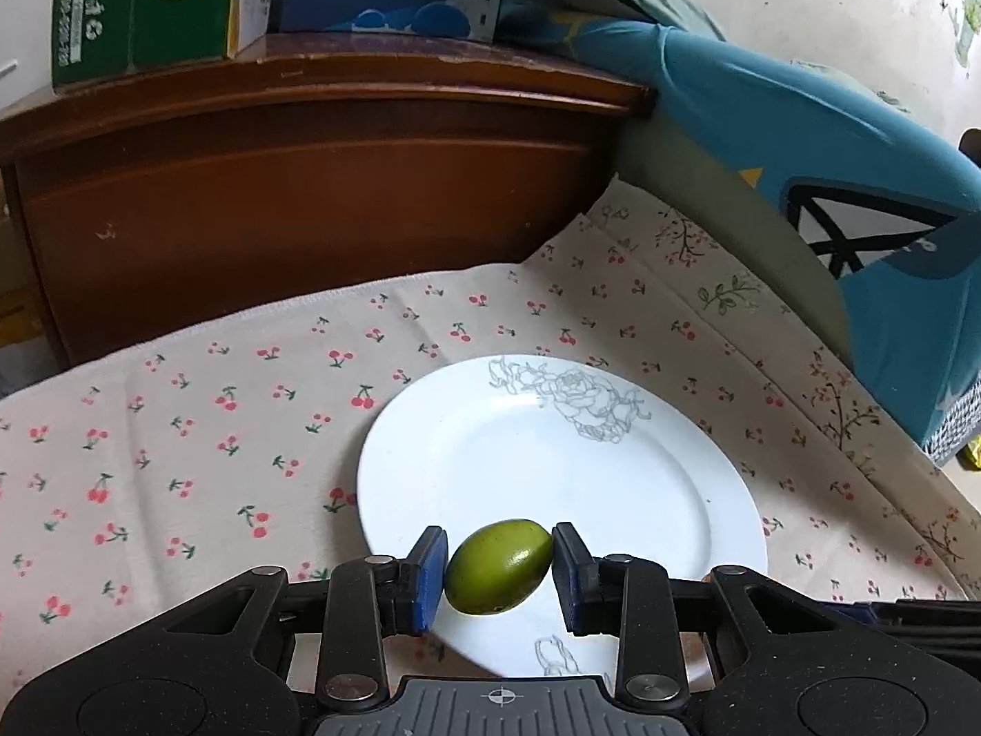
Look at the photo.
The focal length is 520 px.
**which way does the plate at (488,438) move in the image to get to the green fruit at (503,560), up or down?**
down

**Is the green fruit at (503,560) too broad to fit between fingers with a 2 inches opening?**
no

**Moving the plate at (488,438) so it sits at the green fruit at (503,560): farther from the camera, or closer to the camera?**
closer

